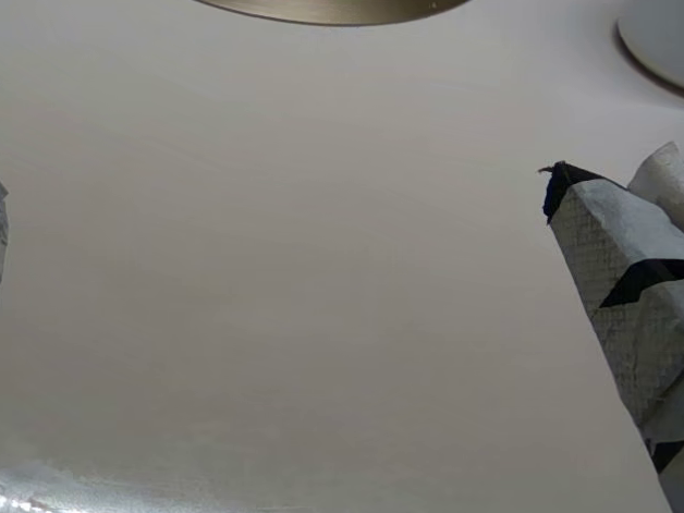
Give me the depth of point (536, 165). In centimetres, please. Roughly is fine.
35
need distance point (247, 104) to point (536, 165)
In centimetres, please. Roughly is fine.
14
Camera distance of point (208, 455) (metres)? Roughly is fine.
0.24
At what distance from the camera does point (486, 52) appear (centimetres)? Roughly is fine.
41
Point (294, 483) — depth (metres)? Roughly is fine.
0.24
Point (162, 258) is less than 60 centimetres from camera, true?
Yes
